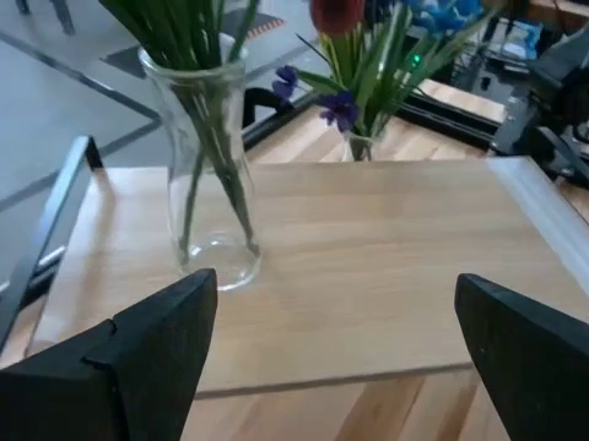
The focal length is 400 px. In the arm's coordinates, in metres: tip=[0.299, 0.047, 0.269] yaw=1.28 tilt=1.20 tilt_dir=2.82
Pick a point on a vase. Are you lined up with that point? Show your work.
Vase: pixel (199, 93)
Going straight down, the gripper lands: below the image
Offset right in the image ≈ -0.058 m
Offset up in the image ≈ 0.096 m
Image right, in the arm's axes = (cos(yaw), sin(yaw)) = (cos(1.28), sin(1.28)) = (0.287, 0.958)
Image up, in the arm's axes = (-sin(yaw), cos(yaw)) = (-0.958, 0.287)
Move = offset right × image right + offset up × image up = -0.058 × (0.287, 0.958) + 0.096 × (-0.958, 0.287) = (-0.109, -0.028) m
Goal = tip + move = (0.299, 0.047) + (-0.109, -0.028) = (0.190, 0.019) m
Distance to move = √((-0.109)² + (-0.028)²) = 0.113 m
Lined up (within 0.02 m)? 0.113 ≥ 0.02, so no
